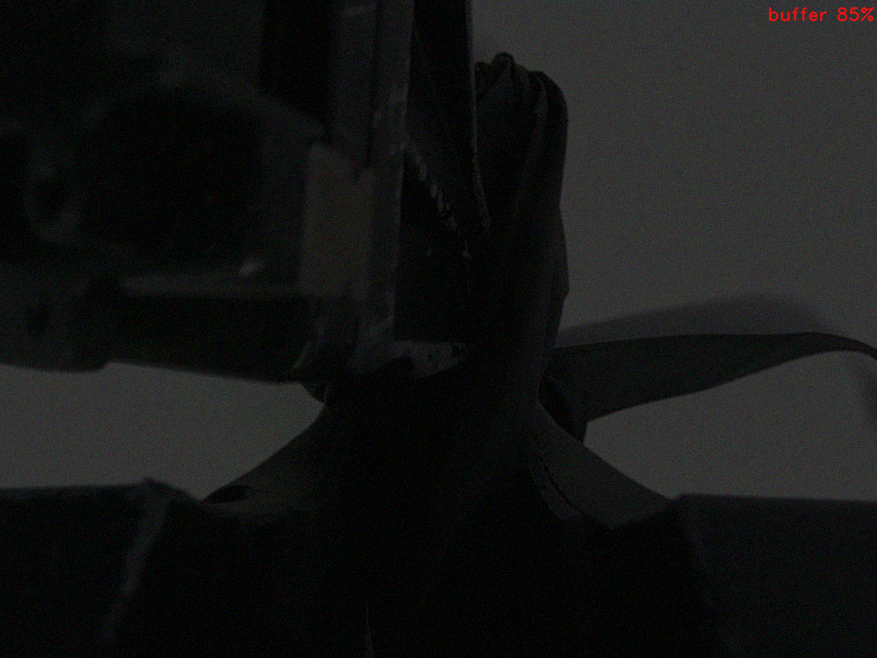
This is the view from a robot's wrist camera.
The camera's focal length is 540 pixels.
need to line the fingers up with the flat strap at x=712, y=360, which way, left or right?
Right.

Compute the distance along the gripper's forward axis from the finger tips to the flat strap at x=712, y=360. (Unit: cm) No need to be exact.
Approx. 4 cm.

